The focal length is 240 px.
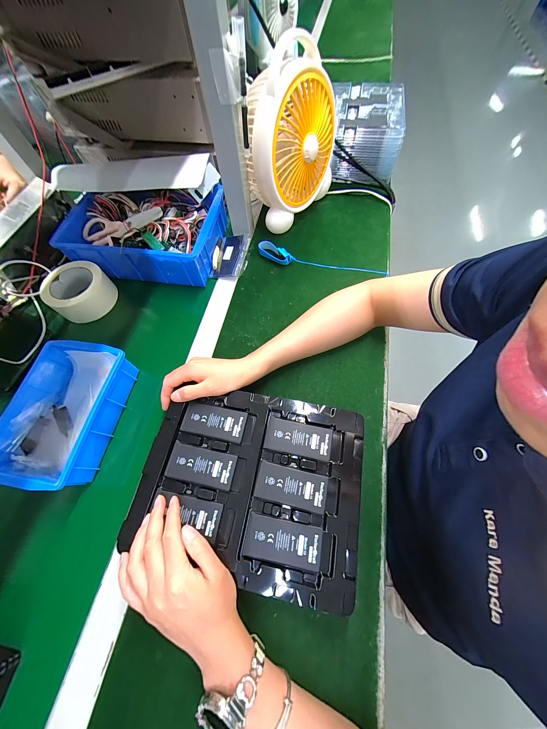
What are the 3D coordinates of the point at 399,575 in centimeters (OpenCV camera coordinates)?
(19.0, 31.8, 36.8)

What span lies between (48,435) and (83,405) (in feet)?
0.189

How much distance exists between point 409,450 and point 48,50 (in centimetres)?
84.1

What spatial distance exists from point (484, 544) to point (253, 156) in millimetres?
599

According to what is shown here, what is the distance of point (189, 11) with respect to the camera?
0.276 m

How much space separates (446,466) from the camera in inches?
10.26

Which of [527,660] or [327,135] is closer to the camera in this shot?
[527,660]

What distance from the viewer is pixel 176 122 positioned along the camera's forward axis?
1.512 feet

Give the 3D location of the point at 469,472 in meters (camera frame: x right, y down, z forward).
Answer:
(0.187, 0.103, 0.233)

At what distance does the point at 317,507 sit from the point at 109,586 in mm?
284

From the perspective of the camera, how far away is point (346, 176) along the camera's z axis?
0.600 meters

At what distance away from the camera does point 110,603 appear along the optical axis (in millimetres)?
302

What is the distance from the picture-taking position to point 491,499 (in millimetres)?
209

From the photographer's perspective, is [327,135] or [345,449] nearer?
[345,449]

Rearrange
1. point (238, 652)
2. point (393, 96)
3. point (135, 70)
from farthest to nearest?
point (393, 96)
point (135, 70)
point (238, 652)

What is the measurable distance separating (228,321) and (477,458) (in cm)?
39.9

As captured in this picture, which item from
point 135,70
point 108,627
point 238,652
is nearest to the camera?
point 238,652

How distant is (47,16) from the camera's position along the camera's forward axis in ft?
1.194

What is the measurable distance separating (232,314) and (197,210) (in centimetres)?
22.7

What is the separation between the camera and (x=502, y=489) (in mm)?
201

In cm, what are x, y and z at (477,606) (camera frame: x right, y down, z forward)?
(16.3, 19.3, 19.6)

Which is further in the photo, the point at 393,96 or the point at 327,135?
the point at 393,96

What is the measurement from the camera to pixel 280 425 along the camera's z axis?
0.339m
